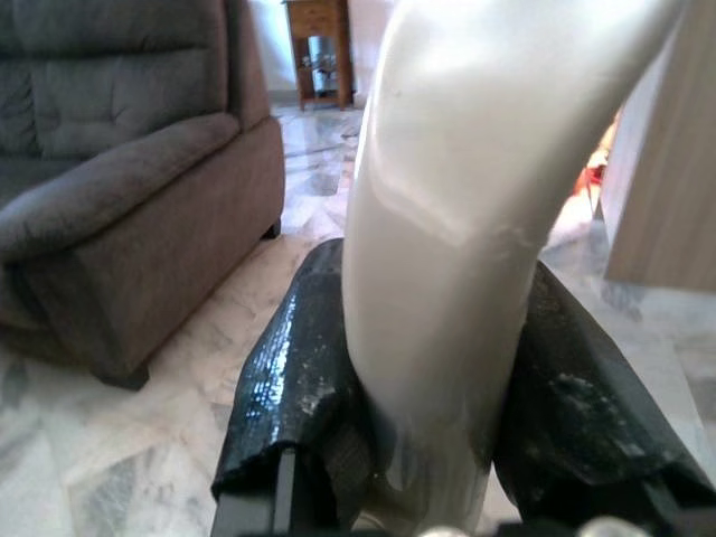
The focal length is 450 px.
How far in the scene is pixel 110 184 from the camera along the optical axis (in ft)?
3.20

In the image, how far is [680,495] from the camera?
0.251 feet

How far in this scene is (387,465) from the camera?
7.1 centimetres

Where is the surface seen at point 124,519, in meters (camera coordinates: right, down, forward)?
(-0.486, 0.534, 0.950)

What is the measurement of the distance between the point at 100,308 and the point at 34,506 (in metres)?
0.45

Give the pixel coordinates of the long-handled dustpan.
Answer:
[470, 200]

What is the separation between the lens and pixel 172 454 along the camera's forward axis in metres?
1.06

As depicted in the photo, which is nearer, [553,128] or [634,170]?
[553,128]

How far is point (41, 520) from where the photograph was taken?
96.7 centimetres

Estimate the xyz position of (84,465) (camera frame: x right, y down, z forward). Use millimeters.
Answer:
(-637, 471, 1061)

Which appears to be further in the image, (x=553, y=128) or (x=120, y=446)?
(x=120, y=446)

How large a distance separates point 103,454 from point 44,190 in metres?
0.62

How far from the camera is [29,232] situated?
87.4 centimetres

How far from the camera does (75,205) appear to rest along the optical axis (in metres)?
0.91

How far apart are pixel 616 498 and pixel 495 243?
5.0 cm

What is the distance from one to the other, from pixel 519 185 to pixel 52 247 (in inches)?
40.39

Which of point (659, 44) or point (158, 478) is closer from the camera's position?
point (659, 44)

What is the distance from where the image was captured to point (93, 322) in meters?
1.03
